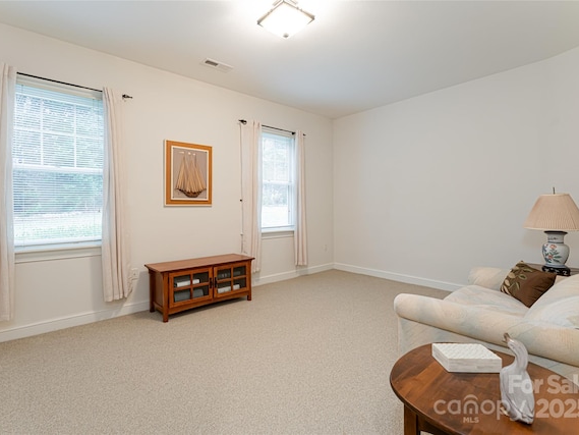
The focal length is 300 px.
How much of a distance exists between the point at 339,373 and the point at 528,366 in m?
1.18

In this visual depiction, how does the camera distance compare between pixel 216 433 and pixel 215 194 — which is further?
pixel 215 194

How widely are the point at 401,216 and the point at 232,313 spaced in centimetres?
289

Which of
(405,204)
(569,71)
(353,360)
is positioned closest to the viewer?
(353,360)

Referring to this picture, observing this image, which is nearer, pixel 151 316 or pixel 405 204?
pixel 151 316

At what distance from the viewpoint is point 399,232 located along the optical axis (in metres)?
4.71

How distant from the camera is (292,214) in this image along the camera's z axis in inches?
198

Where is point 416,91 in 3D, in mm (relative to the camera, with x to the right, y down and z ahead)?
(1760, -1745, 4228)

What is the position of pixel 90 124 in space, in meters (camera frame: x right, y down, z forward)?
(-2.04, -0.95, 3.11)

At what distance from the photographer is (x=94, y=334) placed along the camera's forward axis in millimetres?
2796

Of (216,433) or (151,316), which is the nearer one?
(216,433)

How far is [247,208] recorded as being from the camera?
4.34 metres

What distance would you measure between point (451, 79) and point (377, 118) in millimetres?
1261

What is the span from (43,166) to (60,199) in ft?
1.07

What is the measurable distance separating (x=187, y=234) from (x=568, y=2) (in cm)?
419

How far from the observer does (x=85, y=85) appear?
3.04 meters

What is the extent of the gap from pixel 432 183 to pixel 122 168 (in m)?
3.95

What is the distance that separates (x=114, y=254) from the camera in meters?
3.11

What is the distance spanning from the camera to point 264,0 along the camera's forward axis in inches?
92.8

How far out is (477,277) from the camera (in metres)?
2.85

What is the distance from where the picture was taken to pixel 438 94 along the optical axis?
4.22 m

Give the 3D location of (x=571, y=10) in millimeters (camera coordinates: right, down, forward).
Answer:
(2289, -1677, 2488)

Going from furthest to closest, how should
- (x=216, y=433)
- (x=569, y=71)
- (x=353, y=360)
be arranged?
(x=569, y=71) → (x=353, y=360) → (x=216, y=433)
